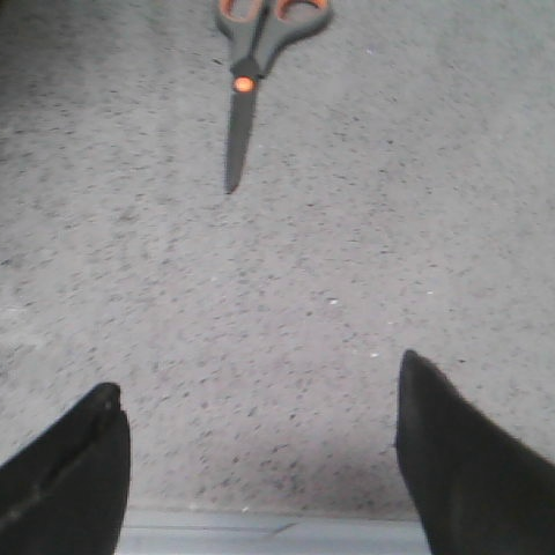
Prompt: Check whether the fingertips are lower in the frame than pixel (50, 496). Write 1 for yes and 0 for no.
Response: 0.

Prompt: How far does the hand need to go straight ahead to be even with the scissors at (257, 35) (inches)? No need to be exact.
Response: That'd be 12 inches.

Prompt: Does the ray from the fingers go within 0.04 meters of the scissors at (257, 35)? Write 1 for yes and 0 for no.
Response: 0

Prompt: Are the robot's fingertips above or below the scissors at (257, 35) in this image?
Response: In the image, the robot's fingertips are below the scissors at (257, 35).

